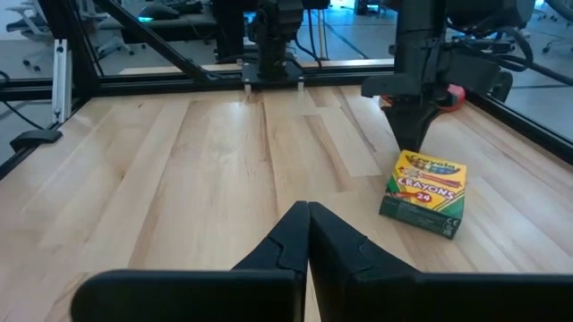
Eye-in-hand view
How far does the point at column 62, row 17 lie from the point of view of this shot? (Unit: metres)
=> Around 0.486 m.
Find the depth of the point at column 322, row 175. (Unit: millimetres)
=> It's roughly 358 mm from the lens.
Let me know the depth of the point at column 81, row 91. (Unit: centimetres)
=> 55.3 cm.
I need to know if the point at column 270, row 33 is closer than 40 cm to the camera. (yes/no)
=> No
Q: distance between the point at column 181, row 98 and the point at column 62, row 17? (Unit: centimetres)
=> ~22.8 cm
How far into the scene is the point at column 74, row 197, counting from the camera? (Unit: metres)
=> Approximately 0.326 m.
